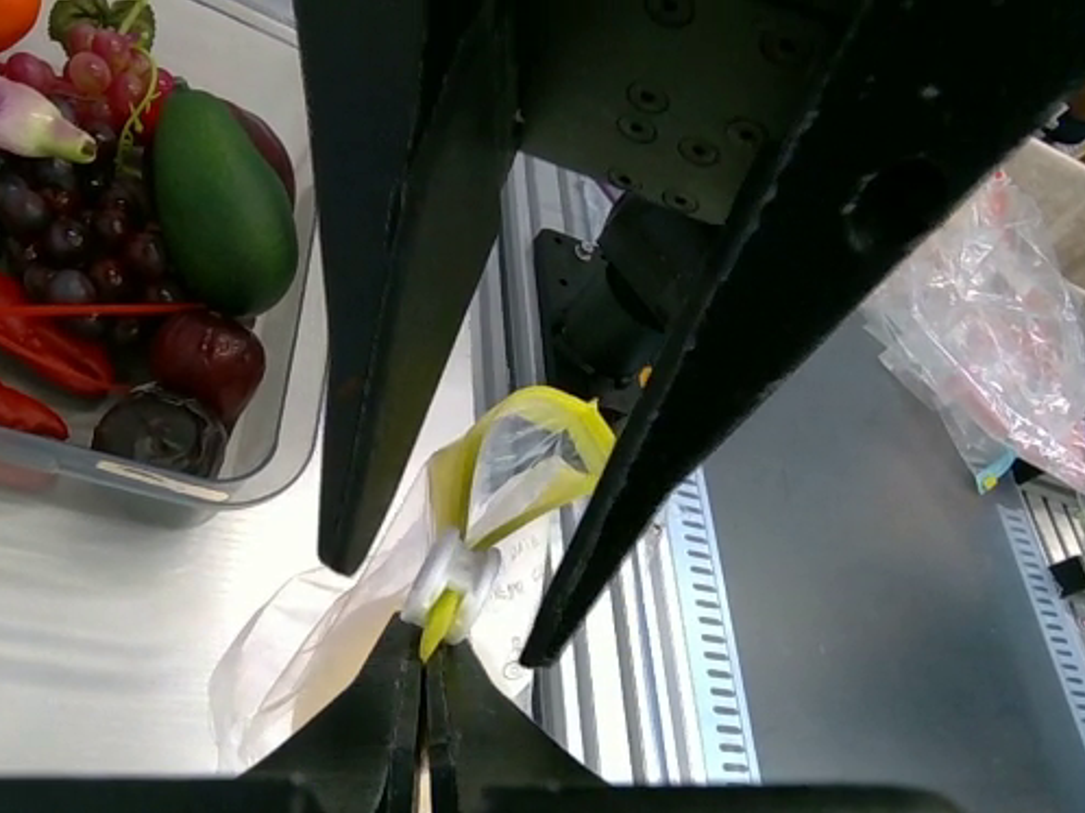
Prompt: the green avocado at (223, 199), width
(in inches)
Response: 2.2 in.

Prompt: Compute the real length of the green avocado at (223, 199). (in inches)
Response: 3.8 in.

Prompt: Please tell me the depth of the green avocado at (223, 199) as seen from the camera. (in inches)
Response: 14.5 in.

